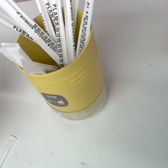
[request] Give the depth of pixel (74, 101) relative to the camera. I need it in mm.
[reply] 305 mm or so.
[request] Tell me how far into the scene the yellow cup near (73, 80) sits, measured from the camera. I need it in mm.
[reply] The depth is 264 mm.
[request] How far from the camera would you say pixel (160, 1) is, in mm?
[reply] 471 mm from the camera.
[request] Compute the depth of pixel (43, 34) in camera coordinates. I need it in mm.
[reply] It's about 294 mm away.
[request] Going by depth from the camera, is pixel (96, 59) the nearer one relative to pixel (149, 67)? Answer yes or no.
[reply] Yes
